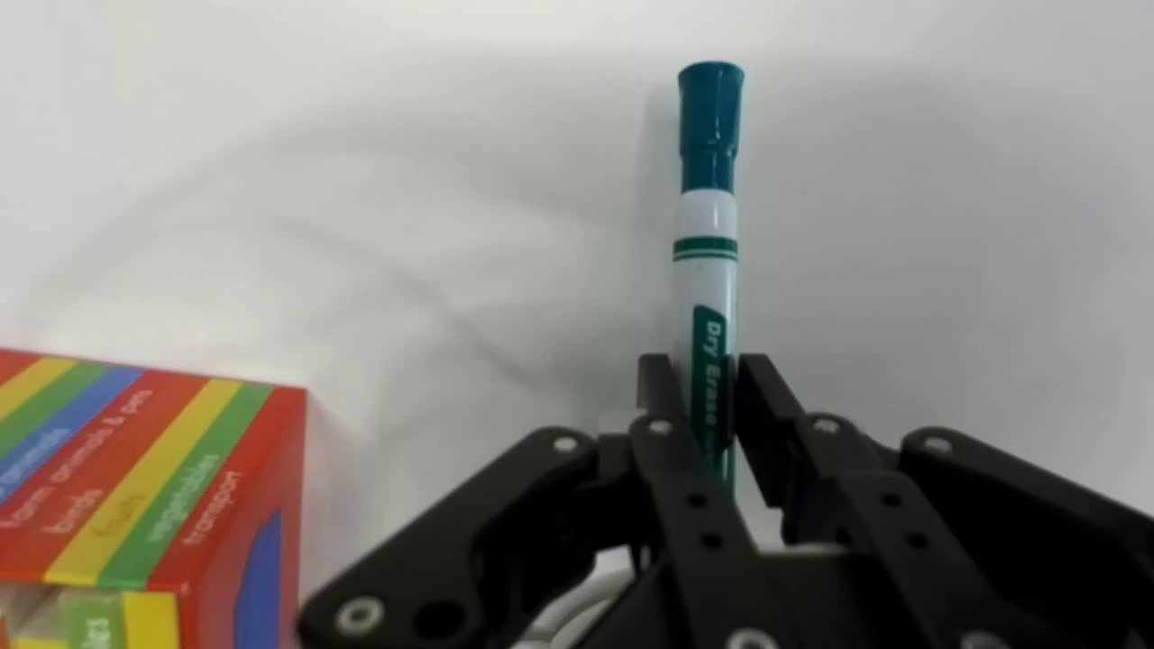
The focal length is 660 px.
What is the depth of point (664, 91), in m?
0.219
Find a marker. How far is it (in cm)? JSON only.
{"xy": [707, 79], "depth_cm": 17.9}
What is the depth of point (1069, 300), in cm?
26.6
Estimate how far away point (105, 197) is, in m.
0.218
